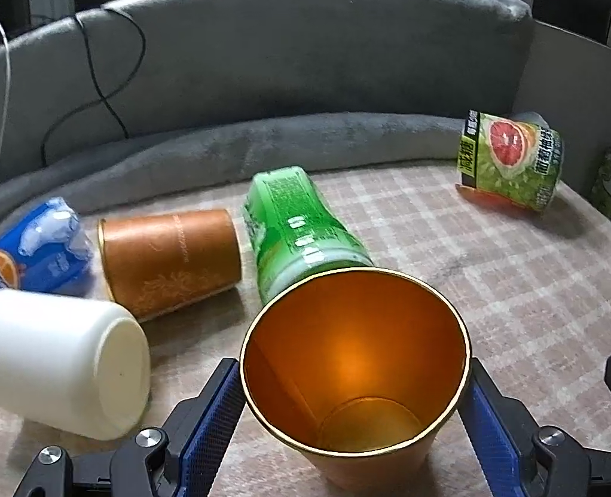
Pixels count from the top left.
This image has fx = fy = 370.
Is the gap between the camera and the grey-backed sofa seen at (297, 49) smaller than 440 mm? yep
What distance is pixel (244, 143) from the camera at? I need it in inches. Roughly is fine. roughly 14 in
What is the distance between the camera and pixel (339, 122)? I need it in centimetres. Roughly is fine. roughly 36 cm
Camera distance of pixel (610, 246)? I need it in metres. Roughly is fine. roughly 0.27 m
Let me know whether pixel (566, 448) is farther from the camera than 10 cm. nope
